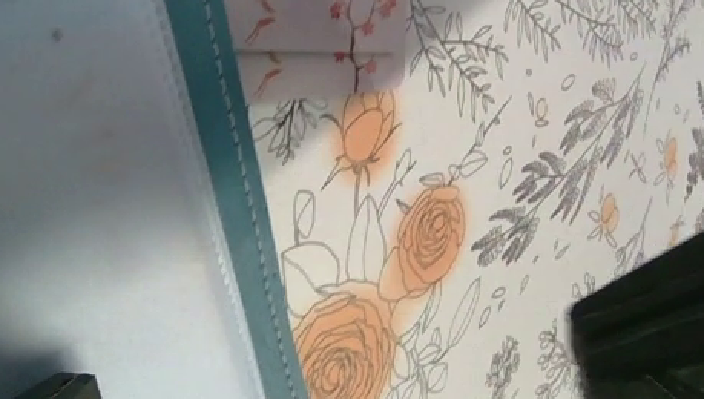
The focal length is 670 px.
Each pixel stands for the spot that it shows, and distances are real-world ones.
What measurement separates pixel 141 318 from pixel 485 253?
0.353 ft

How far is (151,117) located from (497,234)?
0.117 metres

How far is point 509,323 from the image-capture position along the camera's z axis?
0.671 ft

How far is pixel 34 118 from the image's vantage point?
0.087 m

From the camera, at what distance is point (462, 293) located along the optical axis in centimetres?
18.2

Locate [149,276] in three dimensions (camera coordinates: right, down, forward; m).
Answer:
(-0.032, 0.012, 0.105)

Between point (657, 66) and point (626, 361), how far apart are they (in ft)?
0.605

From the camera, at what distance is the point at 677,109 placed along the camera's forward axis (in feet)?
0.889

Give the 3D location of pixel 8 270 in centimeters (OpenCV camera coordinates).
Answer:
(-4.6, 1.0, 8.9)

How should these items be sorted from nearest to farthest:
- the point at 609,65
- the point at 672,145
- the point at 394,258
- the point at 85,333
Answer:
the point at 85,333 < the point at 394,258 < the point at 609,65 < the point at 672,145

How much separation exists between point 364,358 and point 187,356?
0.054 m

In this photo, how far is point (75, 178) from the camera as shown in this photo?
0.093 m

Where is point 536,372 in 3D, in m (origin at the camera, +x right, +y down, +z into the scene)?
(0.062, 0.058, 0.225)

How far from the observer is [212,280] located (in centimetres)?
11.4

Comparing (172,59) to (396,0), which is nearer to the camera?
(172,59)

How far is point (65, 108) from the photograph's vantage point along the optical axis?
0.295 ft

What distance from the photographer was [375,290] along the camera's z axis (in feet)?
0.509

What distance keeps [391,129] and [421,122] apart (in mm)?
10

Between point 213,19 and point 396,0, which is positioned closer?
point 213,19

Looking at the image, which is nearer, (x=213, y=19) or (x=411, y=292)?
(x=213, y=19)

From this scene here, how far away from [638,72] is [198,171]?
0.187 metres

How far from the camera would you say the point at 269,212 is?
127mm

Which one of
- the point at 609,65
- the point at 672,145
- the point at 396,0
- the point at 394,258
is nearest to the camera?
the point at 396,0
